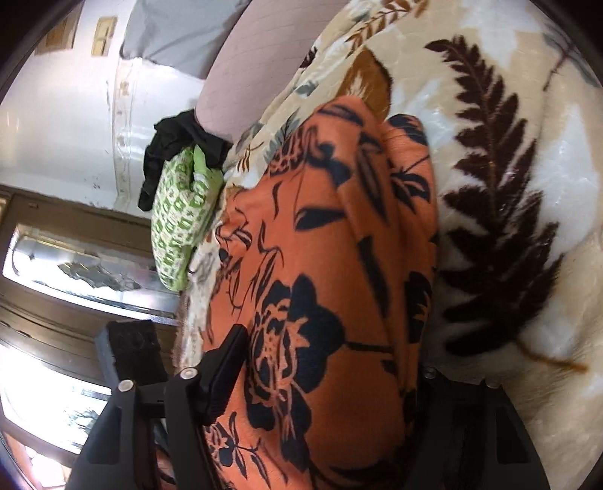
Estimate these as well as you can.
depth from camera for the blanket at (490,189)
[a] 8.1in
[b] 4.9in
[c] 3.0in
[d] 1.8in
[c] 3.0in
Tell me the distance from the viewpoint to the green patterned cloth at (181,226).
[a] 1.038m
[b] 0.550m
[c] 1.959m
[b] 0.550m
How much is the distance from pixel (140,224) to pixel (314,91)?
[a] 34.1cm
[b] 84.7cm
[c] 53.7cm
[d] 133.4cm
[d] 133.4cm
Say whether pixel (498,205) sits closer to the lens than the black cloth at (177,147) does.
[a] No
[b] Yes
[b] Yes
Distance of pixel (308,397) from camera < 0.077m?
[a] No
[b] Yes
[b] Yes
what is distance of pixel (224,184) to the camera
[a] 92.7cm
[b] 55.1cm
[b] 55.1cm
